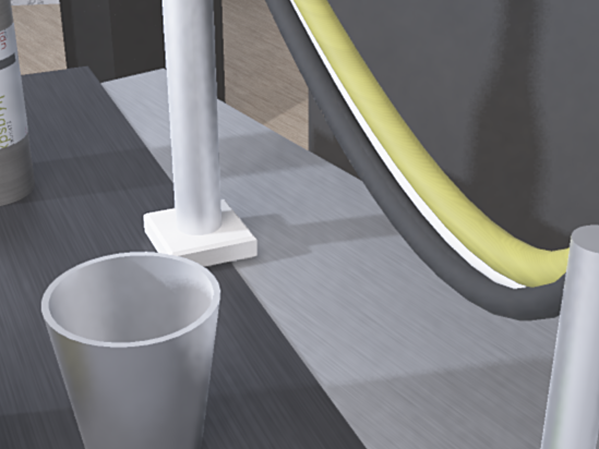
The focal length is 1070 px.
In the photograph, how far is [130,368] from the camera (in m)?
0.437

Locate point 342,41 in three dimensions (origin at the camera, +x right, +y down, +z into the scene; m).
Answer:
(0.016, -0.070, 0.411)

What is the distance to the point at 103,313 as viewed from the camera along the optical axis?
0.497 meters

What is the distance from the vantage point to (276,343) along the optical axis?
57.3cm

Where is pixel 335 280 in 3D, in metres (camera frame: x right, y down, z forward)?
(0.021, 0.033, 0.632)

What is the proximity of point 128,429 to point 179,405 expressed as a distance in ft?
0.078

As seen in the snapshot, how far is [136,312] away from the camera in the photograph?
1.651 feet

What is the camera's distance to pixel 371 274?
25.14 inches

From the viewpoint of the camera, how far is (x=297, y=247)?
666 mm

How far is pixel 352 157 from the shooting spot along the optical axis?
0.410 meters

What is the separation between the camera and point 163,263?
1.618ft

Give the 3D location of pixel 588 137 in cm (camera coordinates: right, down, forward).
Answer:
(21.4, -6.4, 78.7)

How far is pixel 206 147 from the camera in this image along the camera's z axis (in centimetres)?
62.1
